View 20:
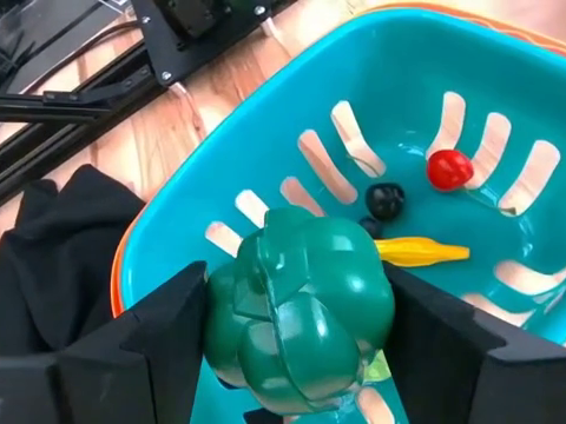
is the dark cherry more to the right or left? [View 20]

right

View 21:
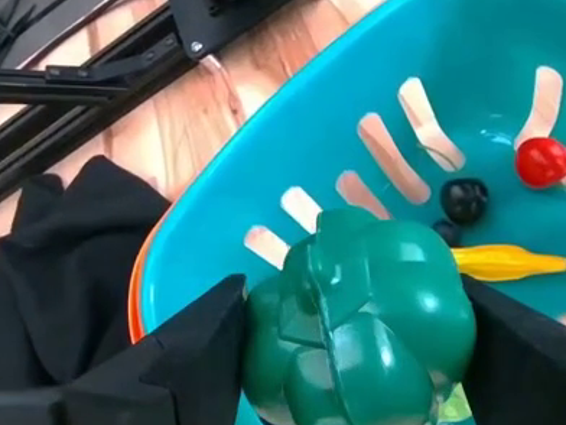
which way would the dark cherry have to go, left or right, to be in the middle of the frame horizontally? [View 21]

left

